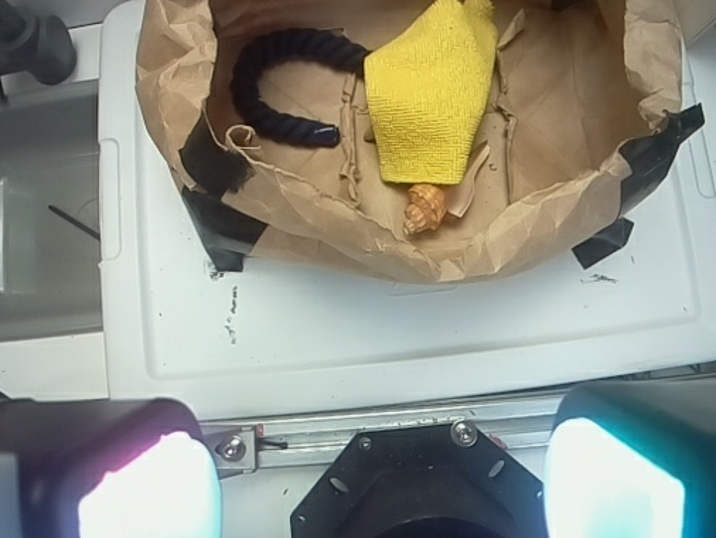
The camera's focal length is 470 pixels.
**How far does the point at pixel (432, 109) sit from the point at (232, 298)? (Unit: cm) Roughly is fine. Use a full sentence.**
Going straight from the point at (232, 298) to the point at pixel (432, 109) covers 17 centimetres.

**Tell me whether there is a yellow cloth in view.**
Yes, there is a yellow cloth.

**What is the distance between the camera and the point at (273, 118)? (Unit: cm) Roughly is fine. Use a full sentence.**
The estimated depth of the point at (273, 118) from the camera is 30 centimetres.

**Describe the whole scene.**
An open brown paper bag, held with black tape, sits on a white plastic surface and contains a dark twisted rope, a yellow textured cloth and an orange spiral shell. Black gripper parts with brightly glowing tips show along the bottom edge, along with a metal rail. A grey bin or basin is partly visible on the left.

